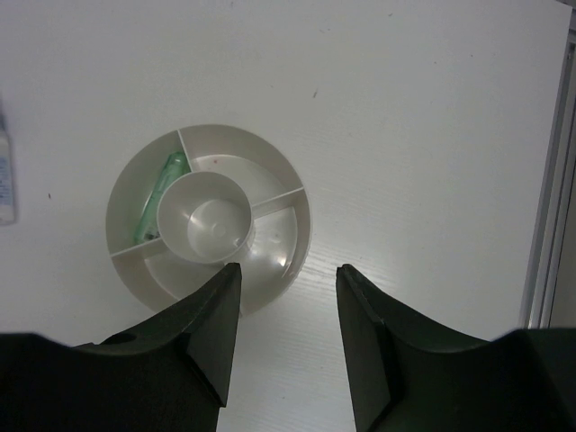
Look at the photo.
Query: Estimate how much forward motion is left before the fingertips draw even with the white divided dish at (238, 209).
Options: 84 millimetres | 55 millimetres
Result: 84 millimetres
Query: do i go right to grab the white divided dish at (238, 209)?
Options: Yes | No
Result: No
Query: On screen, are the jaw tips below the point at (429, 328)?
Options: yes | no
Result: no
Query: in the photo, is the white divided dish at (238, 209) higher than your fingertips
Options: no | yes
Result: yes
